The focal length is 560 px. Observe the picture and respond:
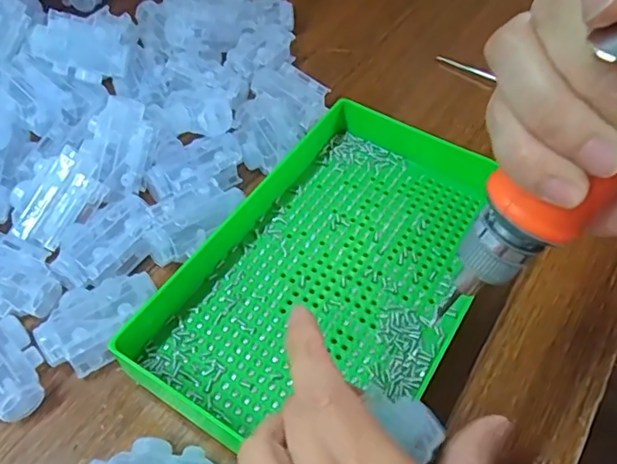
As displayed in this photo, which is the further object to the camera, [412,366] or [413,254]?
[413,254]

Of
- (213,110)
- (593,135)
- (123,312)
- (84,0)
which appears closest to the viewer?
(593,135)

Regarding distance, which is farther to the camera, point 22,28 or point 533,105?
point 22,28

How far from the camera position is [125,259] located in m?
0.354

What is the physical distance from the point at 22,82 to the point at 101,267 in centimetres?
17.1

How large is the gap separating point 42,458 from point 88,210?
0.506 ft

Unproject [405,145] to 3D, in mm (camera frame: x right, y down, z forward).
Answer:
(69, -62, 405)

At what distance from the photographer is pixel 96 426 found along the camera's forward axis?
29.5 centimetres

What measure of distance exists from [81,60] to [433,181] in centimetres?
27.8

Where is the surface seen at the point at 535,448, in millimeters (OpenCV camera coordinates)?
(120, 115, 302)

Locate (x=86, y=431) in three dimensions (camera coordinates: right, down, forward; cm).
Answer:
(-11.9, 10.7, 29.3)

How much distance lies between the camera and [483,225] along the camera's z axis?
20.0cm

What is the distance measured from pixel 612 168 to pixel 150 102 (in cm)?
35.7

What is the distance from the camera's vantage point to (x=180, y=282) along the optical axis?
0.331 m

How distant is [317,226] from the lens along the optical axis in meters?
0.371

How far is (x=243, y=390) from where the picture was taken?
0.984ft

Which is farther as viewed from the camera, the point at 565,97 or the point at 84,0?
the point at 84,0

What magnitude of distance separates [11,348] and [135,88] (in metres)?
0.227

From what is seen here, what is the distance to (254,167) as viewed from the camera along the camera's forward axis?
1.342 ft

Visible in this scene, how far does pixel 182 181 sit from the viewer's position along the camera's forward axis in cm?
36.9

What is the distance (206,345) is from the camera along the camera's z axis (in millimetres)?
315

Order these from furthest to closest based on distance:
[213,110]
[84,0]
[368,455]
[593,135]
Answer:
[84,0] → [213,110] → [368,455] → [593,135]

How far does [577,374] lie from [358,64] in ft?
1.013
